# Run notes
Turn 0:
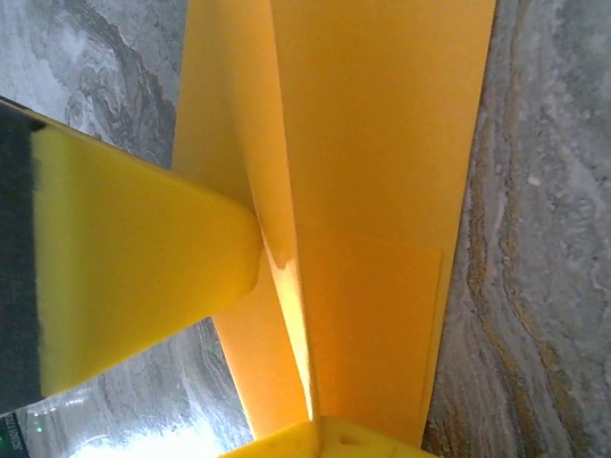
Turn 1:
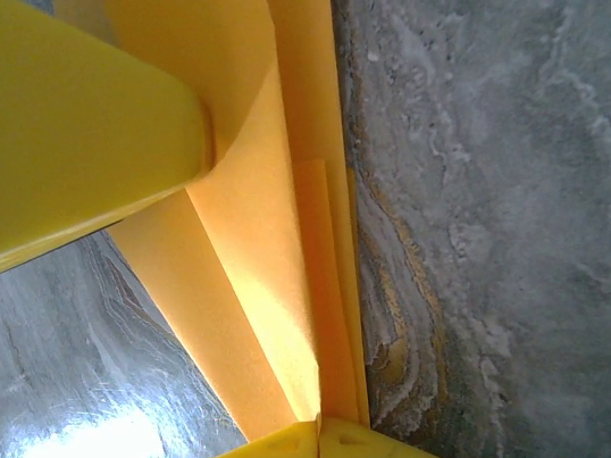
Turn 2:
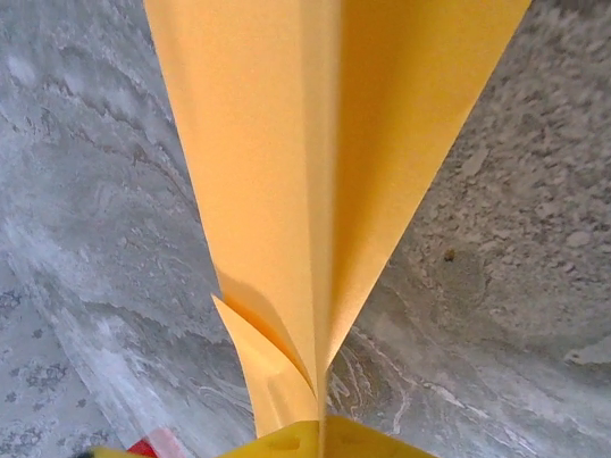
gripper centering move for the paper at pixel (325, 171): 0.0 inches right, then 2.0 inches up
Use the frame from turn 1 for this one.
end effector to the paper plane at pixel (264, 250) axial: 0.4 inches
